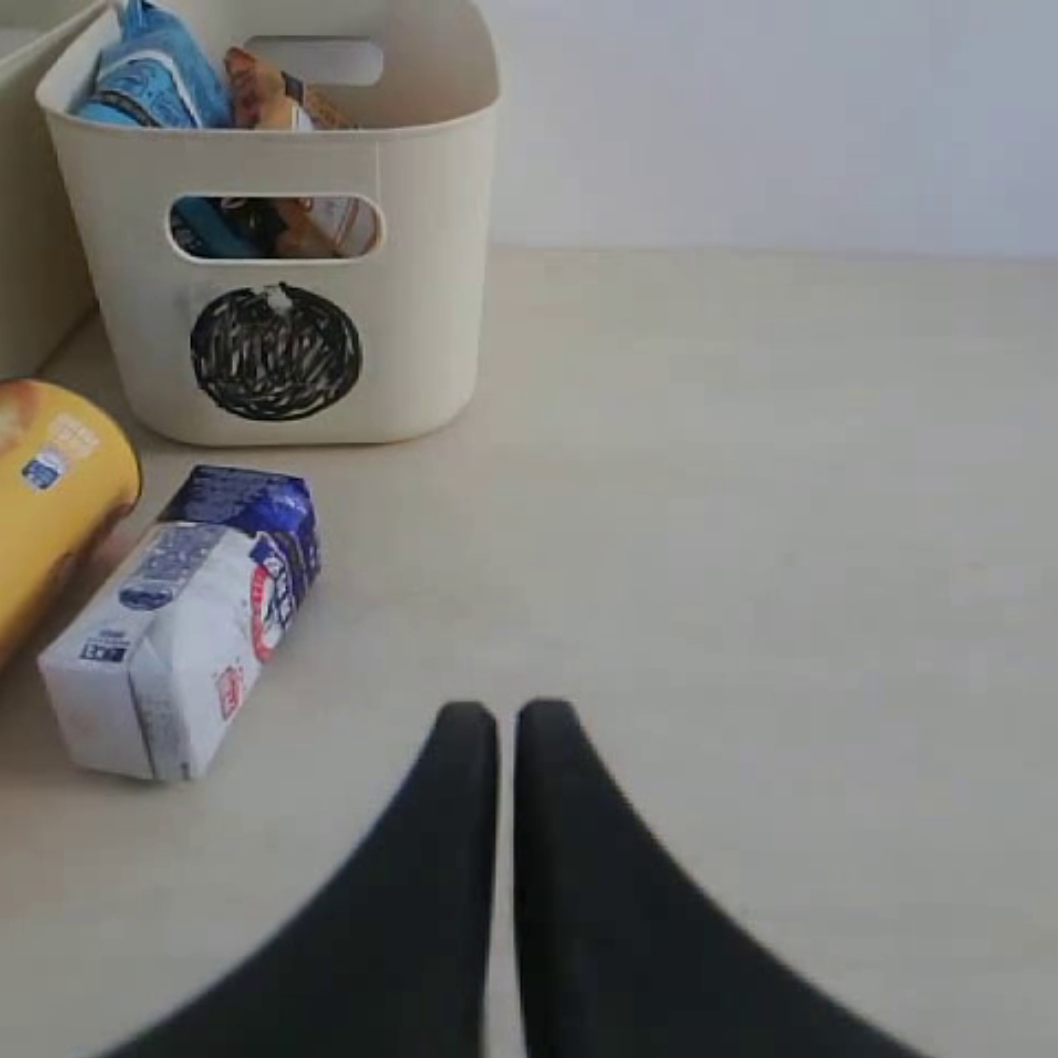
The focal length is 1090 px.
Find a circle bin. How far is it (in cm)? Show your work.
Position in the image: (397, 310)
Edge pixels: (78, 223), (488, 223)
Apparent span = 488 - 78 = 410 px
Actual span ~ 15.8 cm
Depth = focal length * actual span / apparent span = 1090 * 15.8 / 410 = 42.0 cm
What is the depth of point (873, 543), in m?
0.44
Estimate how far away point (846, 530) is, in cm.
44.5
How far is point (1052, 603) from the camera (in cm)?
41.2
